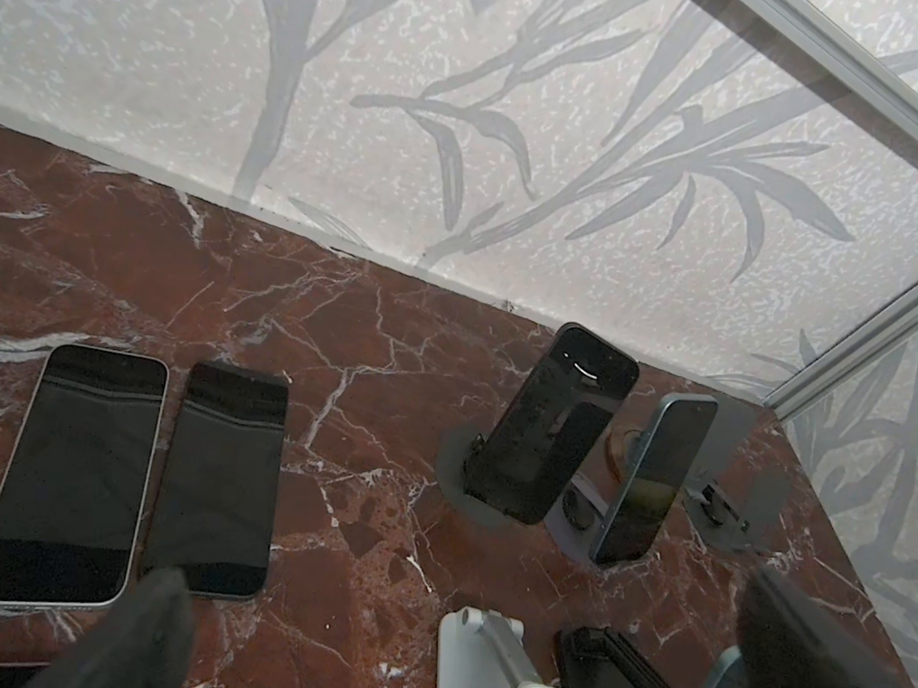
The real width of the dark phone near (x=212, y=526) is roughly 7 centimetres.
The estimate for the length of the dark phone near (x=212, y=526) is 14 centimetres.
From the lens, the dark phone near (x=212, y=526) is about 37 centimetres away.
